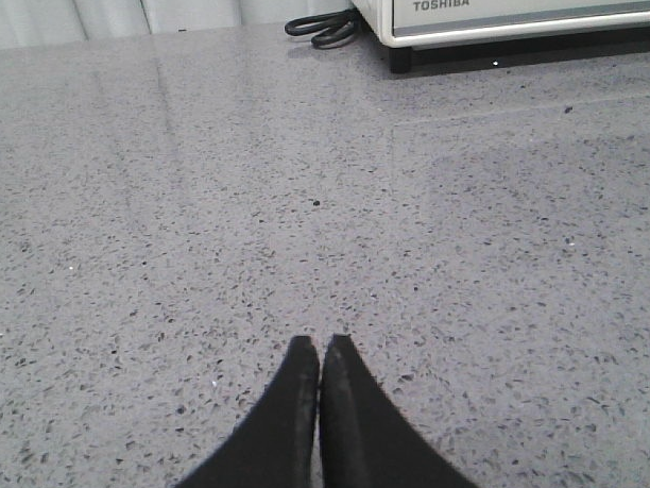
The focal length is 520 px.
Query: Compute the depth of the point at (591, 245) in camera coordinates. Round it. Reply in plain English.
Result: The point at (591, 245) sits about 22 cm away.
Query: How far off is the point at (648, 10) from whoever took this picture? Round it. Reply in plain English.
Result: Somewhere near 37 cm.
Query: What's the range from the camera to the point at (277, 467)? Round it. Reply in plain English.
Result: That's 7 cm.
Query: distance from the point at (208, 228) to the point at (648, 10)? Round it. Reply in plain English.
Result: About 34 cm apart.
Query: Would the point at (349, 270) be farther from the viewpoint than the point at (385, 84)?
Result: No.
